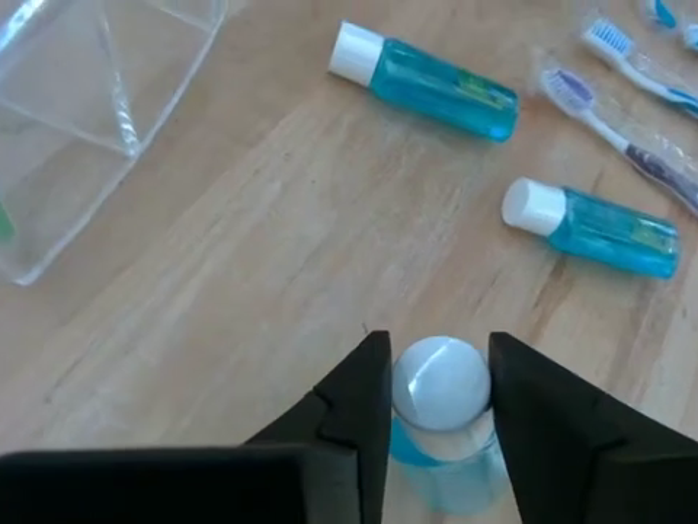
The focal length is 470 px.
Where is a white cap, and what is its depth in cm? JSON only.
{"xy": [358, 45], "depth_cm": 20.3}
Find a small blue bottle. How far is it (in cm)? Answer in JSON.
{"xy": [413, 80], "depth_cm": 21.0}
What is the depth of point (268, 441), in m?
0.061
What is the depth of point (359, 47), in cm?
20.3
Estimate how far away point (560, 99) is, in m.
0.255
